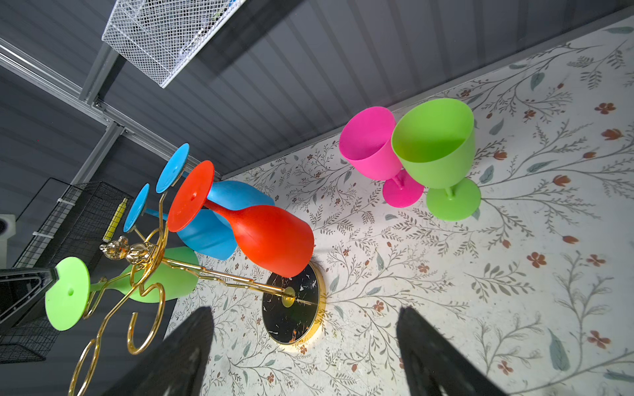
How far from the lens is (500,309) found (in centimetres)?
27.3

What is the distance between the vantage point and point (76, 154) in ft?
2.162

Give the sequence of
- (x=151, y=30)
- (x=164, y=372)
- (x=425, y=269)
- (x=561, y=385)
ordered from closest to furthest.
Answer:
(x=164, y=372)
(x=561, y=385)
(x=425, y=269)
(x=151, y=30)

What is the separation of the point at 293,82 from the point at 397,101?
260mm

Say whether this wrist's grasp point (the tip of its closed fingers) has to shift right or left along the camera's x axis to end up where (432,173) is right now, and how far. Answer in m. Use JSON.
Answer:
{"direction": "right", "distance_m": 0.144}

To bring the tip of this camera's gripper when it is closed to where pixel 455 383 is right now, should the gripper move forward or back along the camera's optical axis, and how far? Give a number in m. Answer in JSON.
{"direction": "back", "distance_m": 0.034}

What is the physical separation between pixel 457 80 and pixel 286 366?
62.2 cm

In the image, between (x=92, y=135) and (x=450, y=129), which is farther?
(x=92, y=135)

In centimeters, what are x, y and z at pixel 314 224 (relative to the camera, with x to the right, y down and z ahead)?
(2.2, 6.9, 51.7)

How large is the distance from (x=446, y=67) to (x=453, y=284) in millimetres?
400

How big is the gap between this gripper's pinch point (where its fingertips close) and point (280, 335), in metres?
0.391

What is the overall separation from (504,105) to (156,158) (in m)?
1.000

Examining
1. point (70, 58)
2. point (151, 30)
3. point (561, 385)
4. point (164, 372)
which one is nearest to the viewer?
point (164, 372)

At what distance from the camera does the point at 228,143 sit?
2.590 ft

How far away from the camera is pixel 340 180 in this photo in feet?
1.727

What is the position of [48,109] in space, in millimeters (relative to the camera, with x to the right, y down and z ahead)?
(-728, -224, 628)

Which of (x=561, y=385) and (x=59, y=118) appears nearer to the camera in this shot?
(x=561, y=385)

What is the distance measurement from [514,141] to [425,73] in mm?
223

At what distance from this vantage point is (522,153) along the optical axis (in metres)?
0.326

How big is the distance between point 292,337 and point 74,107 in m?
0.876

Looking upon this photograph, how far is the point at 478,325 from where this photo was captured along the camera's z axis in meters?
0.279

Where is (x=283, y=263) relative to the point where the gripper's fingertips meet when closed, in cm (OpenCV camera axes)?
(-2.7, 3.6, 19.5)

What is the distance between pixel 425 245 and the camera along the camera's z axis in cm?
35.5

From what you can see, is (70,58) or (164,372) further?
(70,58)

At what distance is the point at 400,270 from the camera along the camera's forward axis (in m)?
0.363

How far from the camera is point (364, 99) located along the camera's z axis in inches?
21.71

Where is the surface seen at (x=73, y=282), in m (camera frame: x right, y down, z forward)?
(-0.266, 0.097, 0.255)
